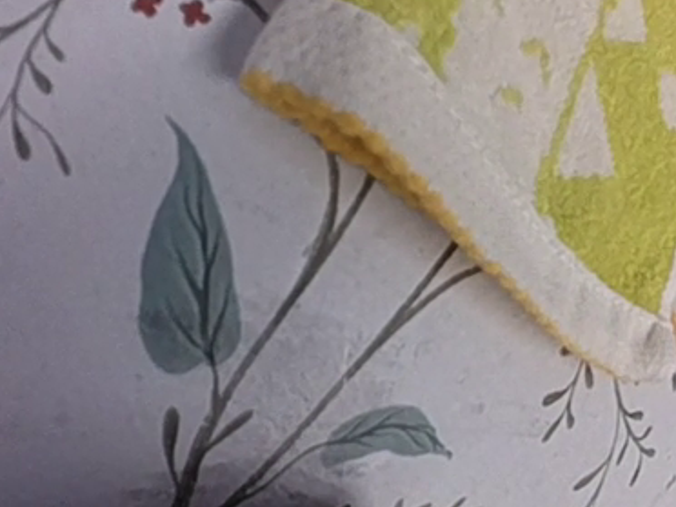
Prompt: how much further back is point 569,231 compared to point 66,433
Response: 3.5 cm

